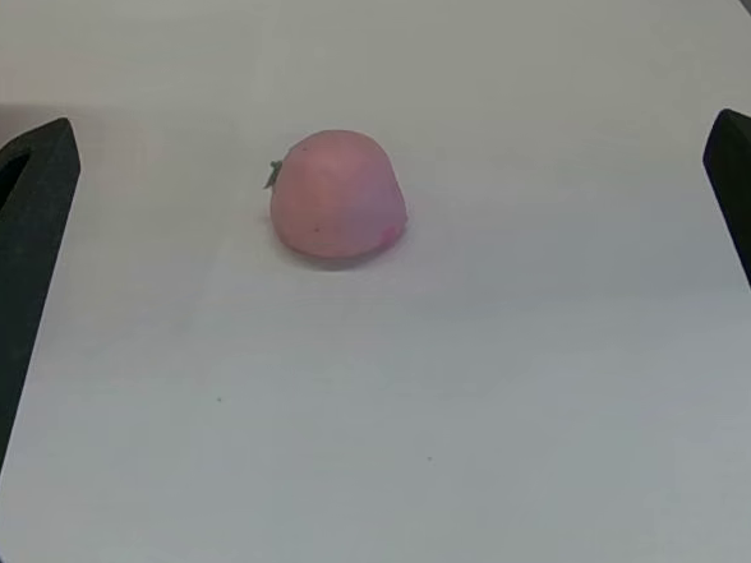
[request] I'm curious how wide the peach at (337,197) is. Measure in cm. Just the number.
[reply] 6.0
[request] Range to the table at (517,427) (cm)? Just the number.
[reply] 31.3
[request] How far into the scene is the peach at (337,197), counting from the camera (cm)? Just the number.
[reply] 35.1
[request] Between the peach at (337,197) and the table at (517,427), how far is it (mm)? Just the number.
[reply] 116
